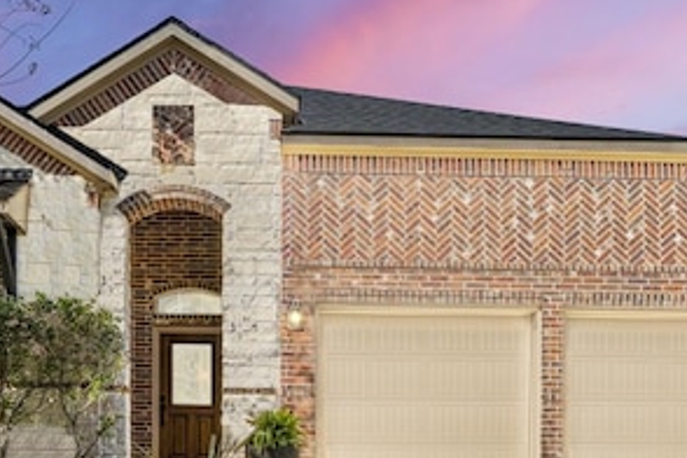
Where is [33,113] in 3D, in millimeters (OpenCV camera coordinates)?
(-4664, -1737, 11577)

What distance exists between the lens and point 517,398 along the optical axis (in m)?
12.1

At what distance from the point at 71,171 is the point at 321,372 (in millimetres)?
4747

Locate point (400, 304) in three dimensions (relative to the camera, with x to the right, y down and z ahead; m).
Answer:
(0.83, 1.15, 11.87)

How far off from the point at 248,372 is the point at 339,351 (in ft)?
4.67

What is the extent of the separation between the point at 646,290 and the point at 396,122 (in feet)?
15.2

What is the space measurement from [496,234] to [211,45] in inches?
202

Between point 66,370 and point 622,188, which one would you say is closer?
point 66,370

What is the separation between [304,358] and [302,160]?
3.00 metres

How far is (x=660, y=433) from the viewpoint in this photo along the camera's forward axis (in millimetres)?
12269

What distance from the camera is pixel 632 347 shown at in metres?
12.4

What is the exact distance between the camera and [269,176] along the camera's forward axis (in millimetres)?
11884

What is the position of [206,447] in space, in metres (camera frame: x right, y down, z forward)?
(-2.11, 3.35, 11.70)

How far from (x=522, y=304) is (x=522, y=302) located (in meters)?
0.04

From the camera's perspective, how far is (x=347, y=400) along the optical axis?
11.8 meters

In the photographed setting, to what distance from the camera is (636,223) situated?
40.8 feet

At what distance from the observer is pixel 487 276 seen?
12.1m

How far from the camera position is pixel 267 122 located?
11998 mm

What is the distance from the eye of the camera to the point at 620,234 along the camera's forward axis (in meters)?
12.4
